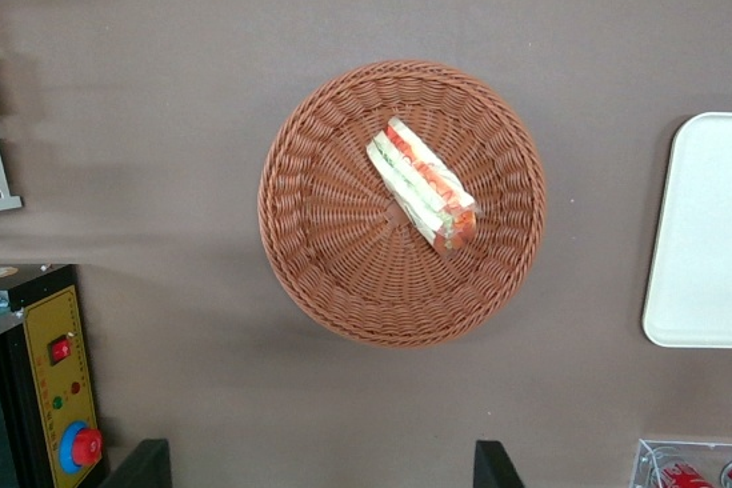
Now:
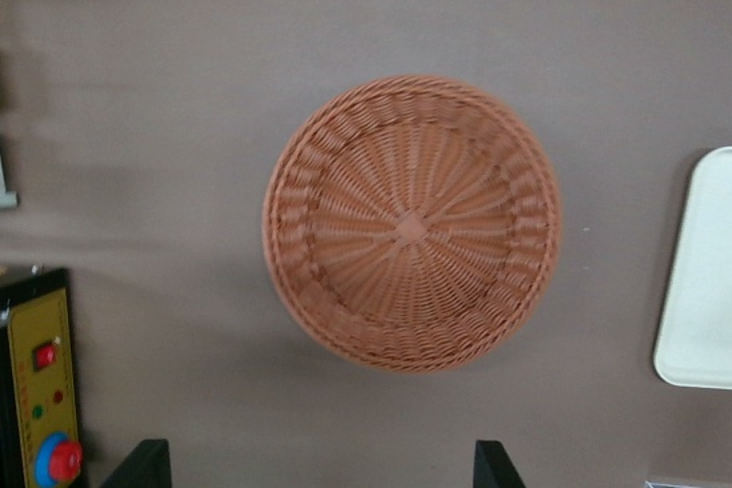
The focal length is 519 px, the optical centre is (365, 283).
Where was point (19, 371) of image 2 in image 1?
[37, 365]
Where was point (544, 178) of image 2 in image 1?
[528, 153]
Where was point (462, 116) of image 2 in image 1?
[444, 97]
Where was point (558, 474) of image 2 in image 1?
[555, 436]
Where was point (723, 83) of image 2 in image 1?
[701, 49]
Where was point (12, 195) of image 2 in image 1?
[16, 198]
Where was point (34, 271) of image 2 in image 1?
[43, 270]
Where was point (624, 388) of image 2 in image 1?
[616, 352]
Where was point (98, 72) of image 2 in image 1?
[89, 73]
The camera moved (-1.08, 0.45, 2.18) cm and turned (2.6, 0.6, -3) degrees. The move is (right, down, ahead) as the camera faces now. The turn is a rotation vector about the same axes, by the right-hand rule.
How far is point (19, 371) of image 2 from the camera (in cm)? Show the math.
Same point in image 1: (37, 365)
Lens distortion: small
Without the rotation = (37, 365) rotated by (-2.6, -0.6, 3) degrees = (22, 372)
Shift in x = 22 - 19 = 3 px, too small to triangulate
Depth by eye: about 50.3 cm
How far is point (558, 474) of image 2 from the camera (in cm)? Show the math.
Same point in image 1: (555, 436)
Lens distortion: small
Without the rotation = (555, 436) rotated by (-2.6, -0.6, 3) degrees = (543, 471)
Shift in x = 543 - 558 = -15 px
Pixels from centre = 543 - 365 = 178 px
Depth = (focal length * move right - pixels from centre * move ahead) / shift = (519 * (-1.08) - 178 * 2.18) / (-15) = (-560.52 - 388.04) / (-15) = -948.56 / (-15) = 63.2 cm
